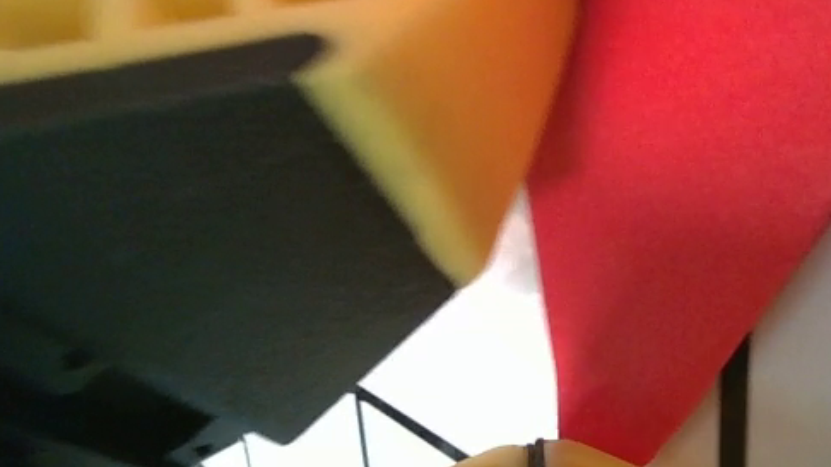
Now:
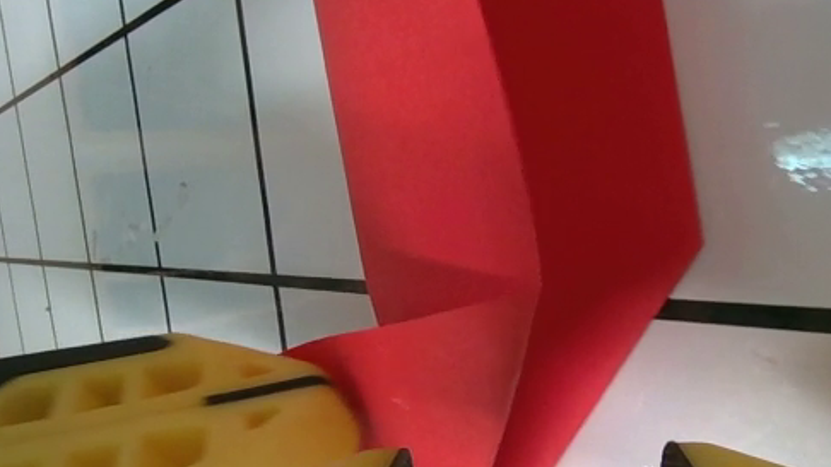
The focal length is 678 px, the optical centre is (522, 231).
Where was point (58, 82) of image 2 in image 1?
out of view
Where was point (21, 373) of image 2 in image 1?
moved
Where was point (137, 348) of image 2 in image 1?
moved
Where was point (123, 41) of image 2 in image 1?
out of view
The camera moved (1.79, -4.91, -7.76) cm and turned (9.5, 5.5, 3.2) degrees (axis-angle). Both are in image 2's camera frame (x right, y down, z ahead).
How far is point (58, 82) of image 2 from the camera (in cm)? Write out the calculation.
In image 1: out of view, so can't triangulate
Depth by eye ≈ 34.5 cm
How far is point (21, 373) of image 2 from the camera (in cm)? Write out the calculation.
In image 1: it moved, so can't triangulate
Depth by eye ≈ 12.5 cm
